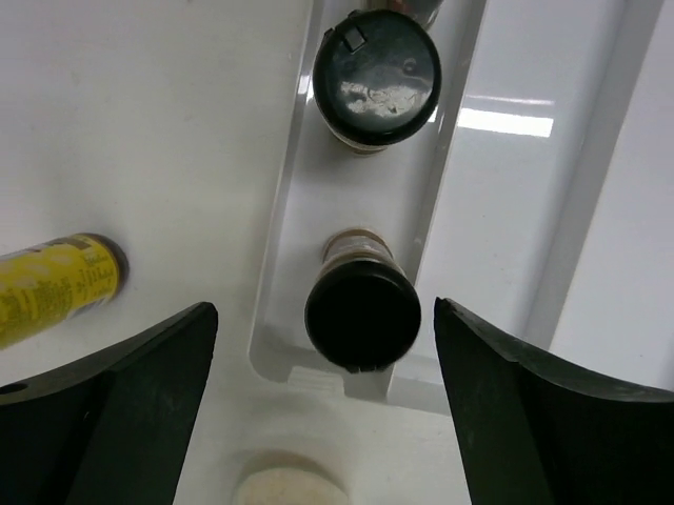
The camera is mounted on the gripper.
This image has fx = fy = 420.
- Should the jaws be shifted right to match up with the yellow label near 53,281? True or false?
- False.
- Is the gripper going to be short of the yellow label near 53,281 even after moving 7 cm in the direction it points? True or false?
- False.
